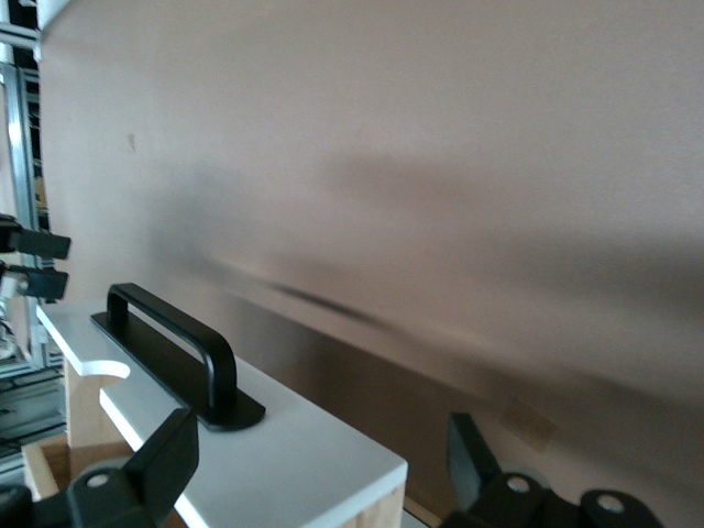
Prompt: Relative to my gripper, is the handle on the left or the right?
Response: left

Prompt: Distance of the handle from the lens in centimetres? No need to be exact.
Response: approximately 21 cm

